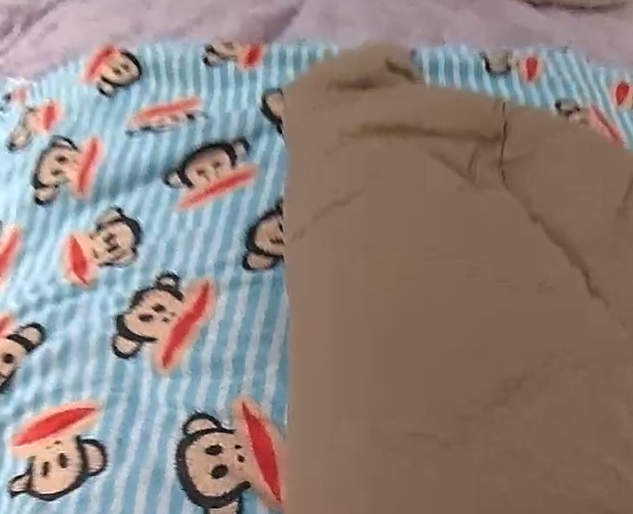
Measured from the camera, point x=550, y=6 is 68.4 cm away.
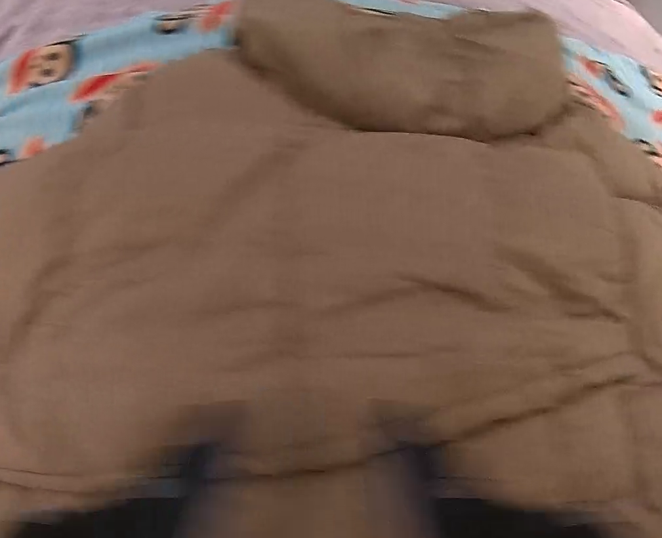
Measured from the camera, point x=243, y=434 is 13.7 cm away.
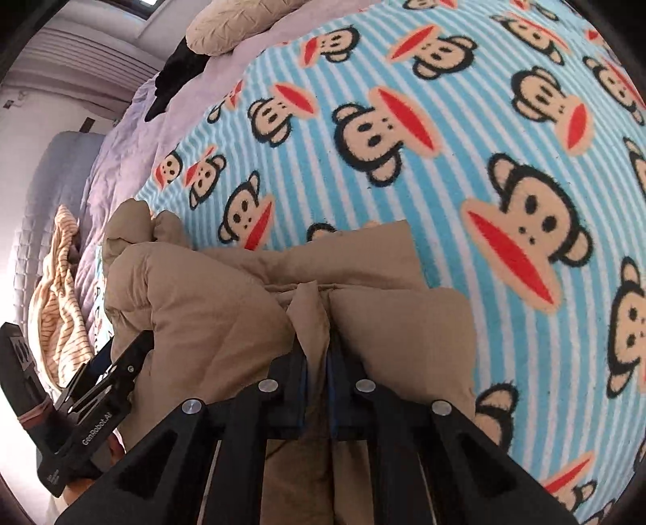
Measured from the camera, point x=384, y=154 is 14.3 cm away.
